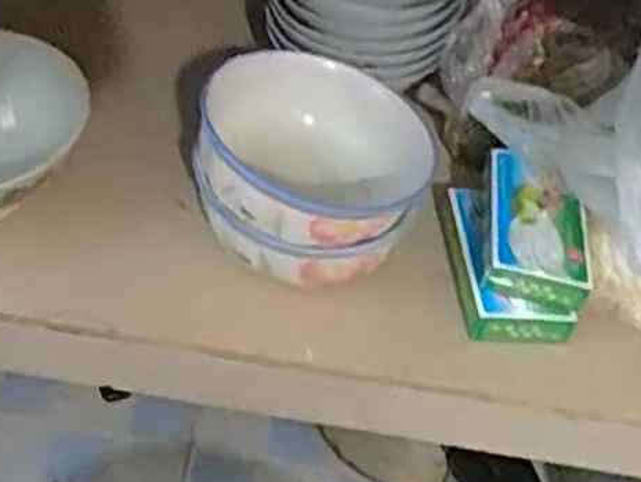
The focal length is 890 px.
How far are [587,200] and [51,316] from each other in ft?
1.235

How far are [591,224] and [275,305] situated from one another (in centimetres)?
23.1

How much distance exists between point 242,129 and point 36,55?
0.157 meters

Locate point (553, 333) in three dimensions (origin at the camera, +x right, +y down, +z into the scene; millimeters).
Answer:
(151, 59, 615)

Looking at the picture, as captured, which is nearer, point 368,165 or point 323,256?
point 323,256

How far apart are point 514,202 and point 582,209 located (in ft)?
0.158

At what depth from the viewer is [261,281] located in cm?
67.1

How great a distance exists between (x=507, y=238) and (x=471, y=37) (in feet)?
0.628

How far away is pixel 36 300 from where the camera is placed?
1.953 ft

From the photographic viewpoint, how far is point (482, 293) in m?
0.603

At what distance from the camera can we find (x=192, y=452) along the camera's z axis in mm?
936

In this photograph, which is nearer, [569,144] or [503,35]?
[569,144]

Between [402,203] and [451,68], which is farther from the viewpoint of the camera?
[451,68]

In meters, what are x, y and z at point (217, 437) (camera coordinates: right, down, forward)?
(-0.109, 0.201, 0.946)

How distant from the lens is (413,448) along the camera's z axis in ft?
3.137

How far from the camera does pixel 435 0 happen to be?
0.725m

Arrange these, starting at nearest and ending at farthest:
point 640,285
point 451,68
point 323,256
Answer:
point 323,256 < point 640,285 < point 451,68

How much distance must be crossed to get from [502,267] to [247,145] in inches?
7.58

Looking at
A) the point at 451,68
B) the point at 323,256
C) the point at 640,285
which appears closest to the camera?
the point at 323,256

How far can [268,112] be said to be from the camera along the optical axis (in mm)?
633

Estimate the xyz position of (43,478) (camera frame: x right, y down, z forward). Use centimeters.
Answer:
(-27.6, 23.5, 89.2)

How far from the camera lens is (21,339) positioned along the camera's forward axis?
1.932 feet

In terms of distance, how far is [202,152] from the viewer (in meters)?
0.570
